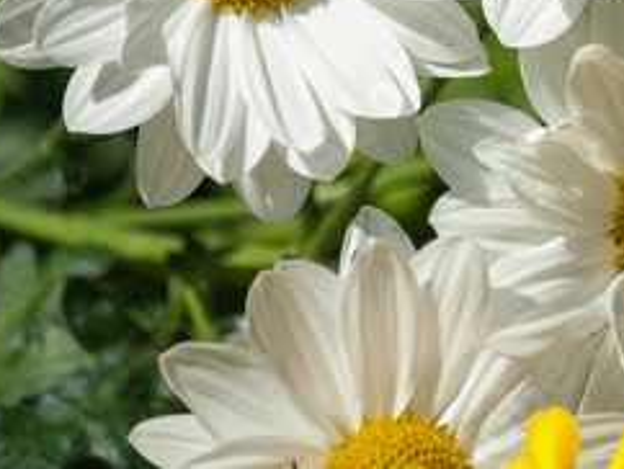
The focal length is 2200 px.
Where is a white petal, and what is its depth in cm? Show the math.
Location: (382, 328)
Edge pixels: (380, 243), (385, 411)
Apparent size = sqrt((385 - 380)^2 + (411 - 243)^2) = 168 px
True size: about 1.6 cm
Depth = focal length * true size / apparent size = 2200 * 1.6 / 168 = 21.0 cm
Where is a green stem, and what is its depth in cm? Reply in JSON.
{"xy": [70, 230], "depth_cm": 27.5}
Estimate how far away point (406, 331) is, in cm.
21.6
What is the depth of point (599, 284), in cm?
22.4
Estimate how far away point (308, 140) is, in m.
0.21
